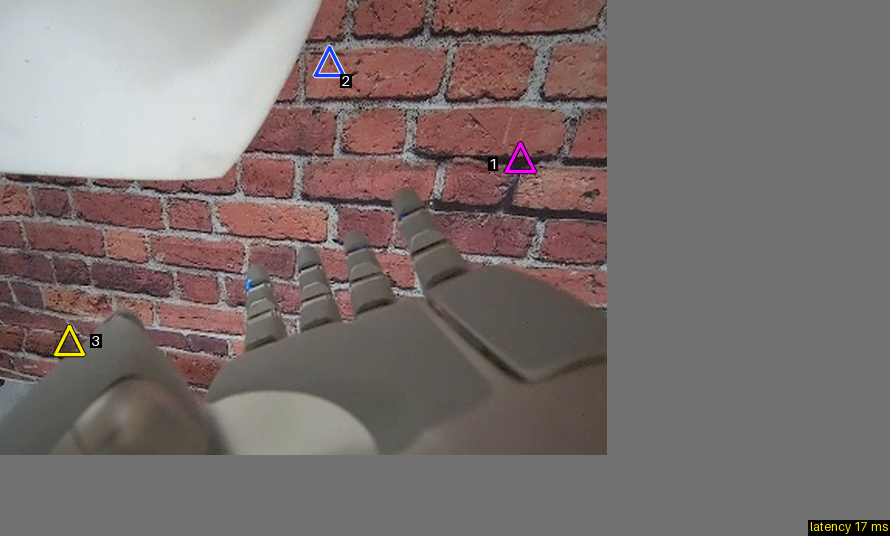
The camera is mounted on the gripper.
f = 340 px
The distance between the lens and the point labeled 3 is 74.8 cm.
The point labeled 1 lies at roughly 50.8 cm from the camera.
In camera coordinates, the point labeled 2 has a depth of 48.8 cm.
